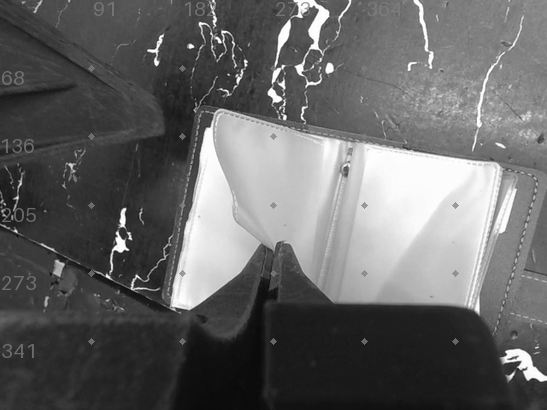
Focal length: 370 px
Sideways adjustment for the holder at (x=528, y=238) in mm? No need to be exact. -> 105 mm right
